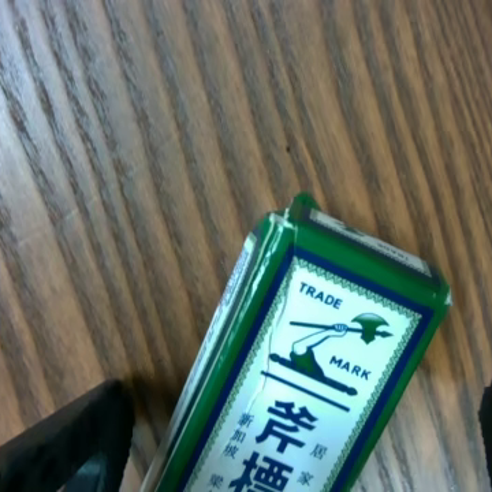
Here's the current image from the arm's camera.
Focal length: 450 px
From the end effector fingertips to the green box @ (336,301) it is 3 centimeters.
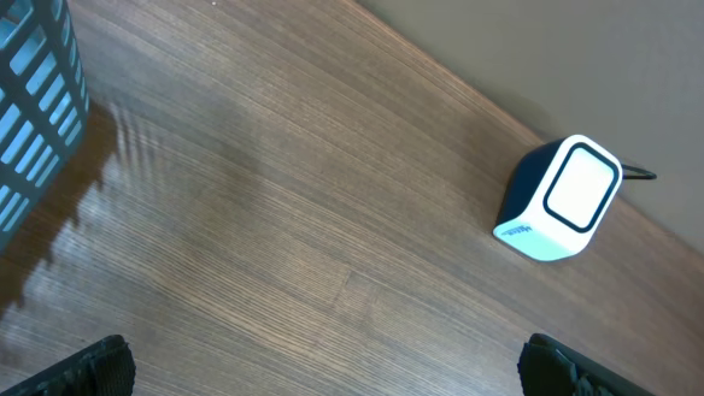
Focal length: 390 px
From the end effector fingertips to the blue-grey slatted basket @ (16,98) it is 22 centimeters.
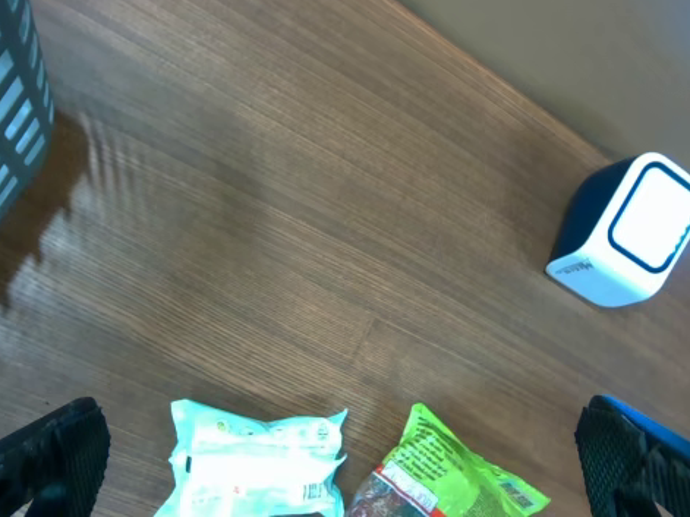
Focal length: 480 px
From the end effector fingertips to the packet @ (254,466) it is 25 centimeters.
